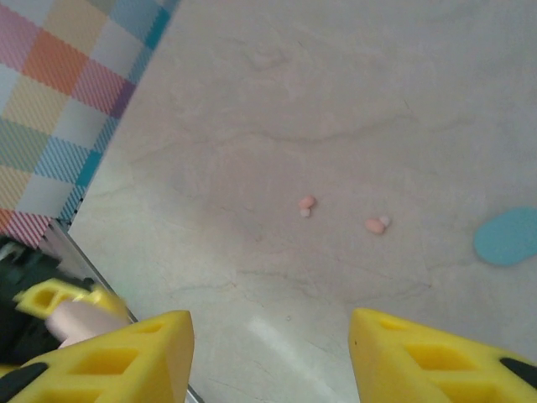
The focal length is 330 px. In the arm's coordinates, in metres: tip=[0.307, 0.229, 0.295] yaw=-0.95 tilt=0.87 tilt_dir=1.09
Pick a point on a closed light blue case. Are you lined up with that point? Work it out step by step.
Closed light blue case: pixel (506, 237)
Where the gripper would land if lowered vertically: (404, 306)
Gap right in the picture: about 0.093 m
Gap up in the picture: about 0.058 m
Picture right, in the arm's axes = (cos(yaw), sin(yaw)) = (cos(-0.95), sin(-0.95)) = (0.582, -0.813)
Picture up, in the arm's axes = (-sin(yaw), cos(yaw)) = (0.813, 0.582)
Move = gap right * picture right + gap up * picture up = 0.093 * (0.582, -0.813) + 0.058 * (0.813, 0.582) = (0.101, -0.042) m
Goal = tip + move = (0.307, 0.229) + (0.101, -0.042) = (0.408, 0.187) m
Length of the move = sqrt(0.101^2 + (-0.042)^2) = 0.109 m
Lined up (within 0.02 m)? 0.109 >= 0.02, so no
